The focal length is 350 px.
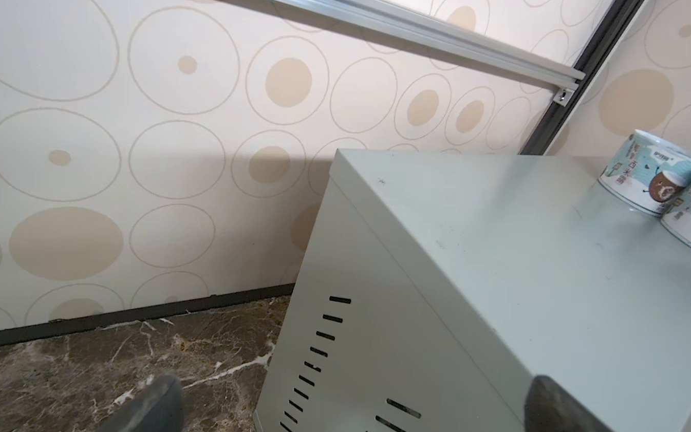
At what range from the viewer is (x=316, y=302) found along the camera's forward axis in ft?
0.925

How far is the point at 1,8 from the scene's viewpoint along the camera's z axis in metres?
0.273

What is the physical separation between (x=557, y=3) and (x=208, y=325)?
0.694m

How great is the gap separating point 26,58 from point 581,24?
0.750 metres

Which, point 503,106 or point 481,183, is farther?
point 503,106

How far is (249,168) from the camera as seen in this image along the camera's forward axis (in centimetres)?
46.6

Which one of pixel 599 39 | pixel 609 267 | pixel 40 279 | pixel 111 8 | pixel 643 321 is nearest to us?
pixel 643 321

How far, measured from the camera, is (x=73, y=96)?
13.03 inches

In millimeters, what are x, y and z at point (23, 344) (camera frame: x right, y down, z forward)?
(-372, 138, 415)

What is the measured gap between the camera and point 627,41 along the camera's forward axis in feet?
1.891

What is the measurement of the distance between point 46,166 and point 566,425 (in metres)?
0.461

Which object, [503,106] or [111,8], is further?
[503,106]

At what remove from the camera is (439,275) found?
17.3 centimetres

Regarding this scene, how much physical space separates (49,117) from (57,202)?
9.5 cm

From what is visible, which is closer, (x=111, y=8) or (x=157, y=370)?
(x=111, y=8)

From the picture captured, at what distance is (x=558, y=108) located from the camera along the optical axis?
25.68 inches

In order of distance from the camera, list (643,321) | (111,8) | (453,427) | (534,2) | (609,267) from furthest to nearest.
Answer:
(534,2) → (111,8) → (609,267) → (643,321) → (453,427)

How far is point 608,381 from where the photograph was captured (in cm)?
14.9

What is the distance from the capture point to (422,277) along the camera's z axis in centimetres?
18.3

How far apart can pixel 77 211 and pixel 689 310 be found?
56.5cm

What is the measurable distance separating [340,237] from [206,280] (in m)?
0.382

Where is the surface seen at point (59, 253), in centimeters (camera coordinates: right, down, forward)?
(-33.9, 4.1, 42.0)

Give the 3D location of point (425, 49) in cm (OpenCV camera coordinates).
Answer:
(11.1, -21.6, 46.5)
